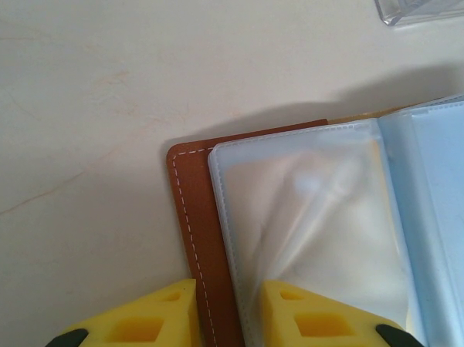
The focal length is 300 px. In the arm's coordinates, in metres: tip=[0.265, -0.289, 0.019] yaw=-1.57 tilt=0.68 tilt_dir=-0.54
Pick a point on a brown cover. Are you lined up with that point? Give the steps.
Brown cover: at (187, 158)
Spot straight below the gripper: (230, 295)
Offset right in the image ≈ -0.014 m
Offset up in the image ≈ 0.042 m
Image right, in the arm's axes = (cos(yaw), sin(yaw)) = (cos(-1.57), sin(-1.57)) = (0.001, -1.000)
Image up, in the arm's axes = (-sin(yaw), cos(yaw)) = (1.000, 0.001)
Move = offset right · image right + offset up · image up = -0.014 · (0.001, -1.000) + 0.042 · (1.000, 0.001) = (0.042, 0.014) m
New position = tip + move = (0.265, -0.289) + (0.042, 0.014) = (0.307, -0.275) m
Distance to move = √(0.042² + 0.014²) = 0.044 m
Lined up (within 0.02 m)? 0.044 ≥ 0.02, so no
